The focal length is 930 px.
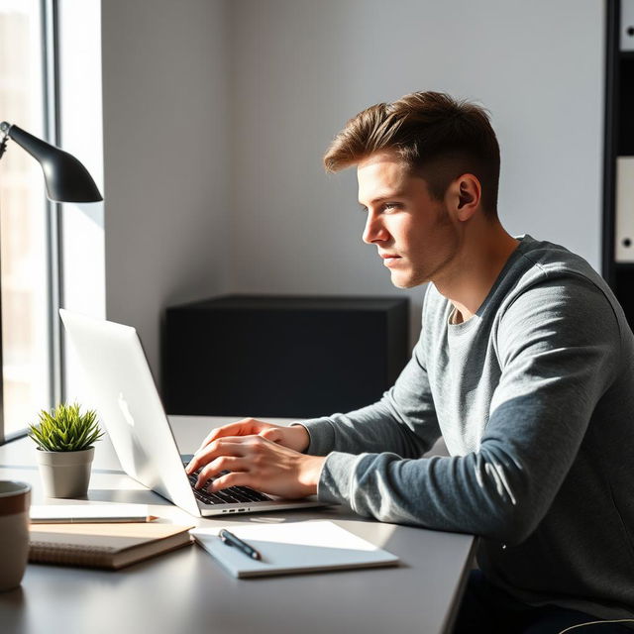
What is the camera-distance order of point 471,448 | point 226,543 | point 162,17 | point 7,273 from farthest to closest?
point 162,17, point 7,273, point 471,448, point 226,543

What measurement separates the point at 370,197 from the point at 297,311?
3.93ft

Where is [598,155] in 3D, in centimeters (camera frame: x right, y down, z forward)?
(87, -50, 287)

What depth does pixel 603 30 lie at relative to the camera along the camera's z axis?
2834 millimetres

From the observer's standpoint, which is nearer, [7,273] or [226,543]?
[226,543]

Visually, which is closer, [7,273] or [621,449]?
[621,449]

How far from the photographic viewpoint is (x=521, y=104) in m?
2.90

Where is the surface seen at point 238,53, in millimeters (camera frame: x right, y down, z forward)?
(-257, -857, 3043)

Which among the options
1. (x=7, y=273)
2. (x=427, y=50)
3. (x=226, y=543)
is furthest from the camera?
(x=427, y=50)

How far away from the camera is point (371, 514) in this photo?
115cm

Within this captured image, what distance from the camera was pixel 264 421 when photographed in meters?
1.54

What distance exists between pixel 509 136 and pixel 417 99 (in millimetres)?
1630

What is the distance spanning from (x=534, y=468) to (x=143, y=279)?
153cm

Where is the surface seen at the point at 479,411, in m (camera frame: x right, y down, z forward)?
(0.23, 0.13, 1.32)

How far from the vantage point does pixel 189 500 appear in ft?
3.84

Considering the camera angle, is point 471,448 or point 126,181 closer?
point 471,448

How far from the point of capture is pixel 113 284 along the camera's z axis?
7.27 feet

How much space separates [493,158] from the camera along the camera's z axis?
55.5 inches

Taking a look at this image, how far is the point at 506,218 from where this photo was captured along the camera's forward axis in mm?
2934

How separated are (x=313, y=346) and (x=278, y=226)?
2.27 ft

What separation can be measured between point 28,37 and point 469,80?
138 centimetres

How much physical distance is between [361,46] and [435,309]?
1709 mm

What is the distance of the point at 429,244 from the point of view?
1346mm
